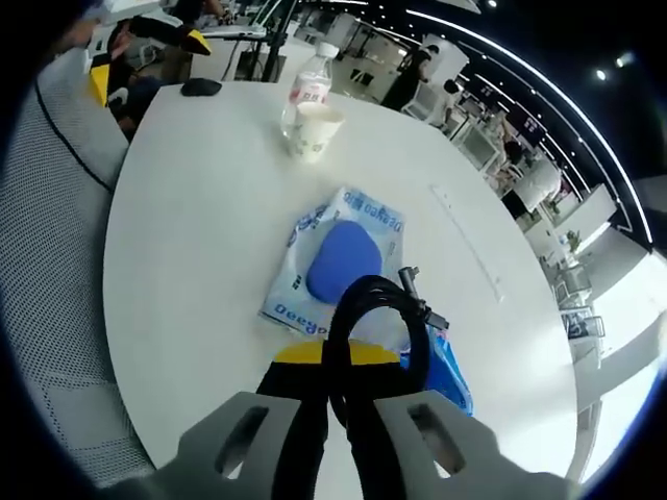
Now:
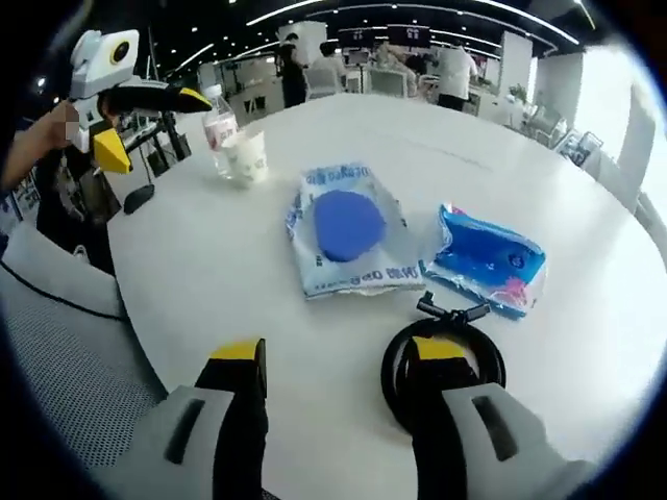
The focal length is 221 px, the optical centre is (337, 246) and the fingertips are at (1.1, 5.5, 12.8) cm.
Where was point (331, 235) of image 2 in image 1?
[324, 266]
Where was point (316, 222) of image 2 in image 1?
[323, 243]
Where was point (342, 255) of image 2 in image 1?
[320, 293]
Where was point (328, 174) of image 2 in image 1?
[366, 205]
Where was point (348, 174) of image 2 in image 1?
[383, 218]
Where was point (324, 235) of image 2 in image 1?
[319, 262]
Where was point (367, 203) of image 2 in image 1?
[375, 258]
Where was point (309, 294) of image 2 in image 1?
[265, 310]
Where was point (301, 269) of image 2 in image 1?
[278, 278]
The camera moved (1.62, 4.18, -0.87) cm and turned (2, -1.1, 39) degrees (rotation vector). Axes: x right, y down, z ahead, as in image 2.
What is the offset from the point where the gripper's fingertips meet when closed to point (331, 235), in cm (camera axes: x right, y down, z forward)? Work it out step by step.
In image 1: (324, 266)
Lens distortion: small
Without the rotation = (324, 266) rotated by (-2, 1.1, -39) degrees = (346, 276)
Parallax in y = 276 − 235 = 41 px
Pixels from centre = 276 − 246 = 30 px
Depth = (focal length × move down − pixels from centre × move ahead) ÷ parallax = (221 × 4.18 − 30 × (-0.87)) ÷ 41 = (923.78 − (-26.1)) ÷ 41 = 949.88 ÷ 41 = 23.2 cm
Right of the camera = (x − centre x) × depth ÷ focal length = (331 − 337) × 23.2 ÷ 221 = -0.6 cm
Down from the camera = (y − centre y) × depth ÷ focal length = (235 − 246) × 23.2 ÷ 221 = -1.2 cm
From the fingertips = (right, down, depth) − fingertips = (-0.6, -1.2, 23.2) − (1.1, 5.5, 12.8) = (-1.7, -6.7, 10.4) cm
If I closed now, would that point be between the fingertips? no
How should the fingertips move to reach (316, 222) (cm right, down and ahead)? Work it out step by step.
In image 1: (323, 243)
Lens distortion: small
Without the rotation = (323, 243) rotated by (-2, 1.1, -39) degrees = (331, 258)
Parallax in y = 258 − 222 = 36 px
Pixels from centre = 258 − 246 = 12 px
Depth = (focal length × move down − pixels from centre × move ahead) ÷ parallax = (221 × 4.18 − 12 × (-0.87)) ÷ 36 = (923.78 − (-10.44)) ÷ 36 = 934.22 ÷ 36 = 26.0 cm
Right of the camera = (x − centre x) × depth ÷ focal length = (316 − 337) × 26.0 ÷ 221 = -2.5 cm
Down from the camera = (y − centre y) × depth ÷ focal length = (222 − 246) × 26.0 ÷ 221 = -2.8 cm
From the fingertips = (right, down, depth) − fingertips = (-2.5, -2.8, 26.0) − (1.1, 5.5, 12.8) = (-3.6, -8.3, 13.2) cm
If I closed now, would that point be between the fingertips? no
